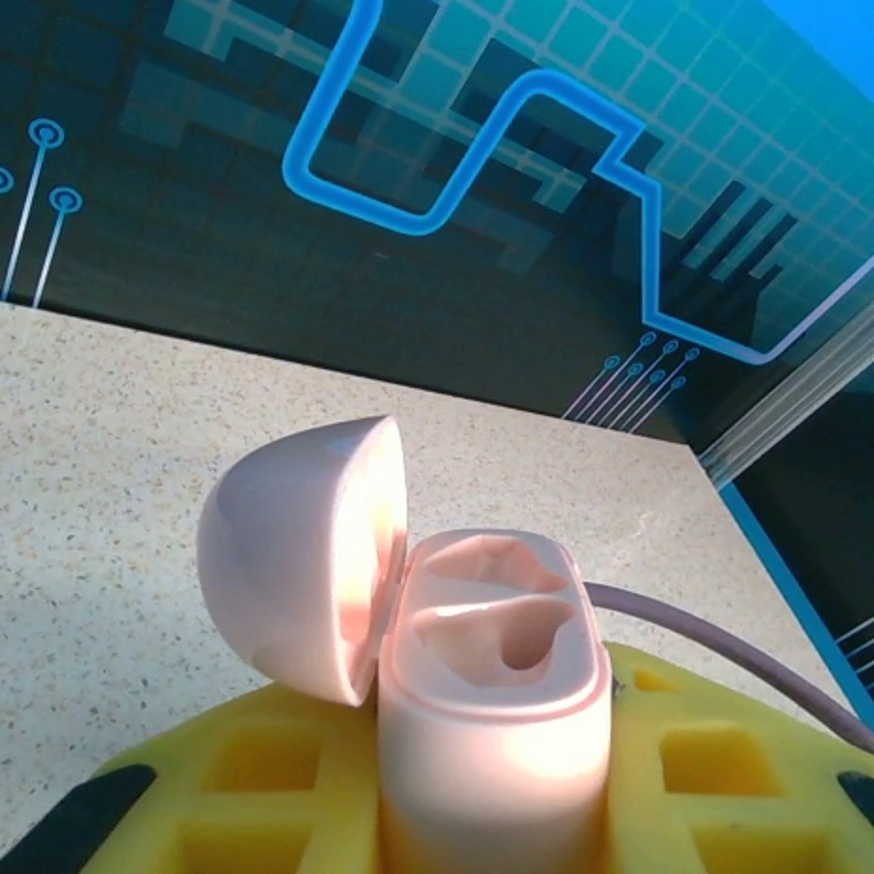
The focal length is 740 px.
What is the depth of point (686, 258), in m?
0.673
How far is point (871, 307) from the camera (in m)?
0.816
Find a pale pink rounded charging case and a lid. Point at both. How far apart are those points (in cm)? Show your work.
Pale pink rounded charging case: at (475, 630), depth ≈ 7.9 cm
Lid: at (304, 520), depth ≈ 7.1 cm
Difference in the image plane ≈ 2.1 cm
Depth difference = 7.9 − 7.1 = 0.8 cm
Distance = √(difference in the image plane² + depth difference²) = √(2.1² + 0.8²) = 2.2 cm
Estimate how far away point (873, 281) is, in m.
0.790
